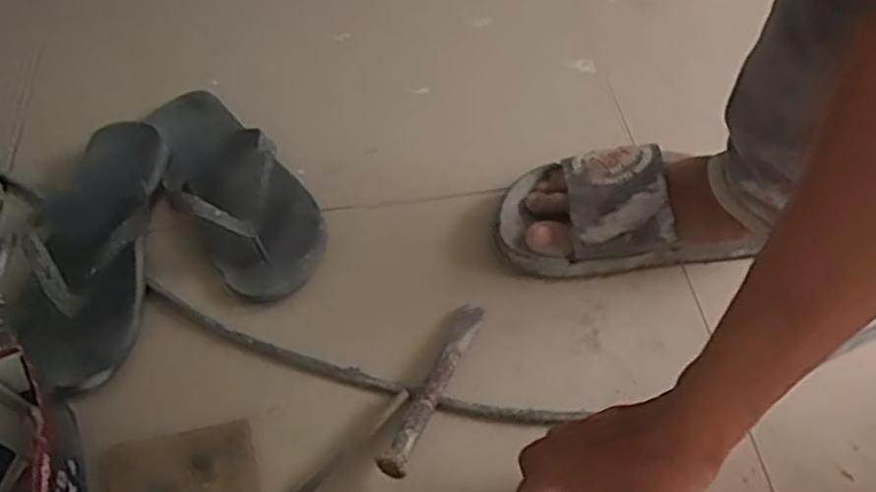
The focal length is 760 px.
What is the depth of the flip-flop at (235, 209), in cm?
68.0
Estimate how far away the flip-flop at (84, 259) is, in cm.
63.0
